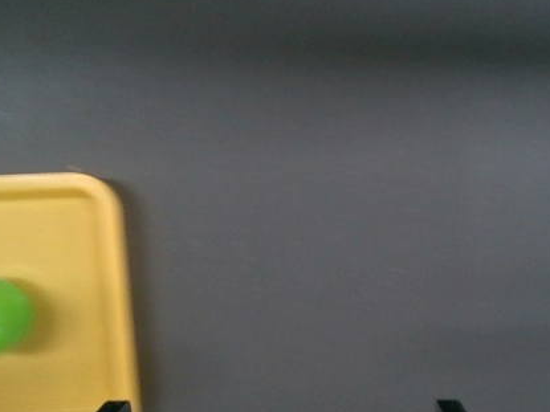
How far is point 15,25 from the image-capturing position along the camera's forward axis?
0.489 metres

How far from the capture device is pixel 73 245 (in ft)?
1.652

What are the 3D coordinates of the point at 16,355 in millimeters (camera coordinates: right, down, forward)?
(-253, 147, 507)

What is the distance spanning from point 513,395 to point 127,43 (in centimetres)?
54.1

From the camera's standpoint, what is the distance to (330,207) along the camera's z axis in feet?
1.690

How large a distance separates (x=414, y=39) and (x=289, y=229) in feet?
0.738

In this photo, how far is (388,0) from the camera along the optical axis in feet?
1.654

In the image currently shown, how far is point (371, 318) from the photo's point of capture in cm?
52.5

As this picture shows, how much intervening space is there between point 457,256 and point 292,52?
0.267m

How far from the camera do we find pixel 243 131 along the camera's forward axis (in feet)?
1.660

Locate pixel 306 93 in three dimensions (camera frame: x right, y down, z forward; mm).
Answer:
(32, -109, 506)

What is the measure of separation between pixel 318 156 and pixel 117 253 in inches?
8.34

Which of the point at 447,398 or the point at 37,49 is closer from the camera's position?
the point at 37,49

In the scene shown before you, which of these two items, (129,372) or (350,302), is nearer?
(129,372)

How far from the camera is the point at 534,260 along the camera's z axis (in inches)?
20.85

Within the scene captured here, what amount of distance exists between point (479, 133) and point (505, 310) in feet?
0.630

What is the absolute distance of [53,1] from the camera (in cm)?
49.0

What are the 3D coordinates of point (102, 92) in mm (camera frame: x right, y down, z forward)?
(-160, -106, 497)

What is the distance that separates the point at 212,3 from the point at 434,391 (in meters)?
0.455

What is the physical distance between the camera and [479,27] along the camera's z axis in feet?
1.673
